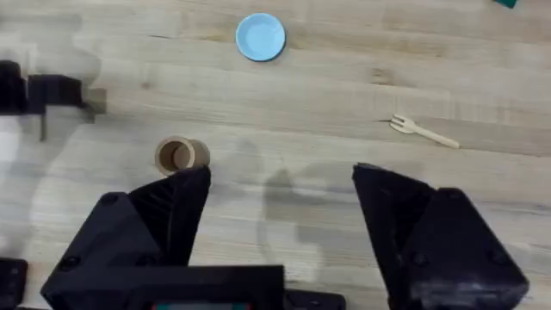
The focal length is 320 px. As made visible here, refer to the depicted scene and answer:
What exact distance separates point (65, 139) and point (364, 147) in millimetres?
480

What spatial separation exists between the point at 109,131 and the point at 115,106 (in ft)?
0.14

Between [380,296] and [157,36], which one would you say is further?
[157,36]

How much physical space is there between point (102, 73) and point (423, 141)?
52.9cm

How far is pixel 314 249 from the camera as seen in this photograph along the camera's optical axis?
49.0 centimetres

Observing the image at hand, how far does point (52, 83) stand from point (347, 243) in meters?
0.46

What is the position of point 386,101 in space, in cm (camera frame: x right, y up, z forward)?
(17.3, 7.9, 50.7)

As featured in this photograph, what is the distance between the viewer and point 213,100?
50.9 centimetres

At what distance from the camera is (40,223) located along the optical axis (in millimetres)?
496

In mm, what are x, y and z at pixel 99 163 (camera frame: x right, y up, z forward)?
(-287, -21, 503)

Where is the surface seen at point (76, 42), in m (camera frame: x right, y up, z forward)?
(-0.334, 0.178, 0.518)

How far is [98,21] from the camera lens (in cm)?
52.0

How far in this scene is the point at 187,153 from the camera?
483mm

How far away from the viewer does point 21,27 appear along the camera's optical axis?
52.0 cm

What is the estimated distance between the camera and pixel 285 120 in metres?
0.51

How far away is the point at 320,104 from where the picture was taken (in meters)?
0.51

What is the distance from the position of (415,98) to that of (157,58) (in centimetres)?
42.4

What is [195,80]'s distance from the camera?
1.678 feet

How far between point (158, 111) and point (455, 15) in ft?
1.67
